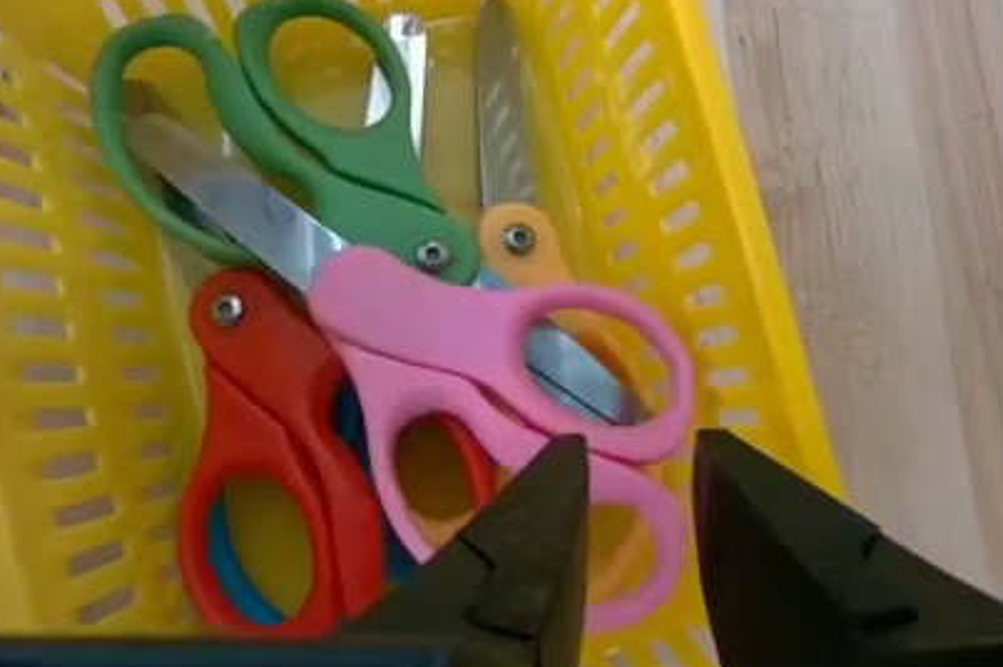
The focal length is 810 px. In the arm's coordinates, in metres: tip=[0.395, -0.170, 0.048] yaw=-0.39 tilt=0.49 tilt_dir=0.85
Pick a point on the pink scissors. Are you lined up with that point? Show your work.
Pink scissors: pixel (486, 354)
Going straight down, the gripper lands at: (611, 457)
Error right in the image ≈ -0.019 m
Error up in the image ≈ 0.016 m
Image right, in the arm's axes = (cos(yaw), sin(yaw)) = (cos(-0.39), sin(-0.39)) = (0.925, -0.380)
Image up, in the arm's axes = (-sin(yaw), cos(yaw)) = (0.380, 0.925)
Move = error right * image right + error up * image up = -0.019 * (0.925, -0.380) + 0.016 * (0.380, 0.925) = (-0.011, 0.022) m
Target = tip + move = (0.395, -0.170) + (-0.011, 0.022) = (0.384, -0.148) m
Distance to move = sqrt((-0.011)^2 + 0.022^2) = 0.025 m
Lined up (within 0.02 m)? 0.025 >= 0.02, so no
